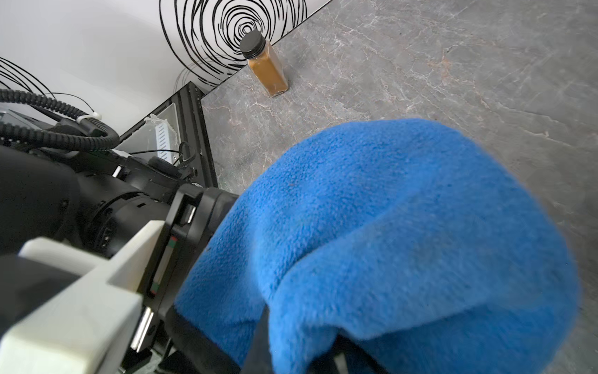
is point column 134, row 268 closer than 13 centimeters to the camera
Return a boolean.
True
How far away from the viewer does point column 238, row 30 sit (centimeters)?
Roughly 52.1 centimeters
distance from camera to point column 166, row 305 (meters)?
Roughly 0.124 meters
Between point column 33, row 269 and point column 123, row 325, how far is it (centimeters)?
Roughly 3.2 centimeters
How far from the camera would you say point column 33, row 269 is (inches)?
Roughly 2.7 inches
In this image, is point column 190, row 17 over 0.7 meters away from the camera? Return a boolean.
False
